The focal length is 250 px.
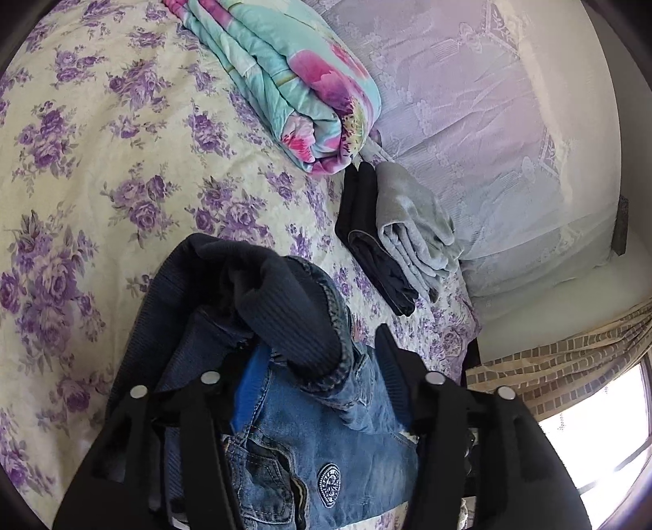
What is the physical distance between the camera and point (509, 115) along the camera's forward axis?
499 millimetres

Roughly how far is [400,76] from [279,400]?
72.8 cm

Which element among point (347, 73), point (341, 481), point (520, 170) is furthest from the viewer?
point (520, 170)

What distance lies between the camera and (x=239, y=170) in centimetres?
21.3

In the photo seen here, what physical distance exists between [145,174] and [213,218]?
2.53 inches

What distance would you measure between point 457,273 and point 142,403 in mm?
973

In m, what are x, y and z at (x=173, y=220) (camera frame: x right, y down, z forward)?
(-0.103, -0.030, 0.145)

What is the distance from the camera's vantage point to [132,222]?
117 millimetres

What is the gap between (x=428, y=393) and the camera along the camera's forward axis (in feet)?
0.233

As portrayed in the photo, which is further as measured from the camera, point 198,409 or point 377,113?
point 377,113

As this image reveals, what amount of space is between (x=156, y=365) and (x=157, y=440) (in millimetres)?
64

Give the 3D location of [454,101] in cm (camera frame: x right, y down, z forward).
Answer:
(35.9, -45.6, 52.4)

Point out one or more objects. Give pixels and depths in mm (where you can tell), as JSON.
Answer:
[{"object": "rolled floral quilt", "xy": [294, 89], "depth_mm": 255}, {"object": "floral bedspread", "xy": [122, 143]}, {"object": "round metal button", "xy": [330, 485], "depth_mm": 179}, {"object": "dark ribbed cuff", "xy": [286, 309], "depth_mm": 91}]

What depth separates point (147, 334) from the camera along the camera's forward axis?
0.335 ft

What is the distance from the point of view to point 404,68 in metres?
0.487

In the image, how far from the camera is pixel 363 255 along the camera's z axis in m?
0.412

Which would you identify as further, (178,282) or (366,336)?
(366,336)

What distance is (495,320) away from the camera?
103.2cm
